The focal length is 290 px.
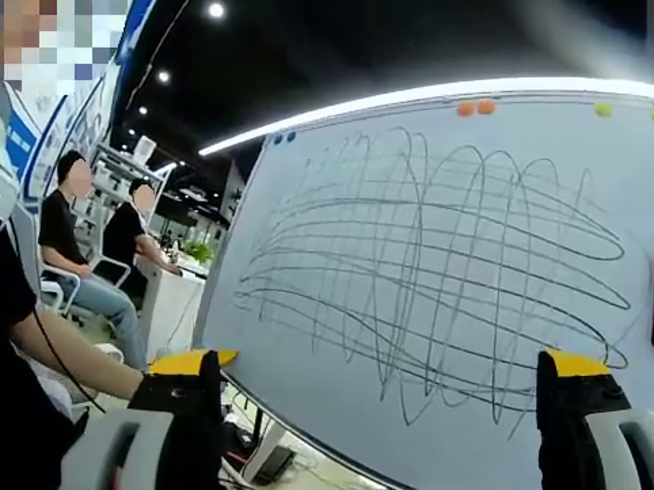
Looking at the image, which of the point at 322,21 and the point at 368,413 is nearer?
the point at 368,413

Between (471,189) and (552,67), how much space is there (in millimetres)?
2116

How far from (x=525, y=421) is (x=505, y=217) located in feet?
0.85

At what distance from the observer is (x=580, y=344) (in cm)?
21.1

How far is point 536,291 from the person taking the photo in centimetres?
26.4

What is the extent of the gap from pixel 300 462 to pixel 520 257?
62.76 inches

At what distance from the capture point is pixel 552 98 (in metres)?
0.30

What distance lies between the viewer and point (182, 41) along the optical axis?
2301mm

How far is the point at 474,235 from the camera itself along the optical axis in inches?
13.14

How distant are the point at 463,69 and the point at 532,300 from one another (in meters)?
2.30

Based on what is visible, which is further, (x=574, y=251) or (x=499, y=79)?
(x=499, y=79)

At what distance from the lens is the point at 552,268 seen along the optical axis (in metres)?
0.26

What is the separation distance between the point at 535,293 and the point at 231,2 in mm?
2938

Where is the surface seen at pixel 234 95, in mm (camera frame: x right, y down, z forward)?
(-1200, -1782, 3036)

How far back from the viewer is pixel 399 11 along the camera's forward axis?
153.8 cm

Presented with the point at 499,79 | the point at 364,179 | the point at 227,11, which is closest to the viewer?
the point at 364,179

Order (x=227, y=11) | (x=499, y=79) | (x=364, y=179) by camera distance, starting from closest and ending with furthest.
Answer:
(x=364, y=179) < (x=499, y=79) < (x=227, y=11)

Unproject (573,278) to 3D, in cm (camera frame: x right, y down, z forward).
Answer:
(28.0, 4.5, 23.9)

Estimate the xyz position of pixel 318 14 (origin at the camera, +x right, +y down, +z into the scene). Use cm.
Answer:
(-15.4, -187.0, 178.5)

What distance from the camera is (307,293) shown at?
45.7 centimetres

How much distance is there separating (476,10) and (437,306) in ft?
6.83

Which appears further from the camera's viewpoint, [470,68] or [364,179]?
[470,68]

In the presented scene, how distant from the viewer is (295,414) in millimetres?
392
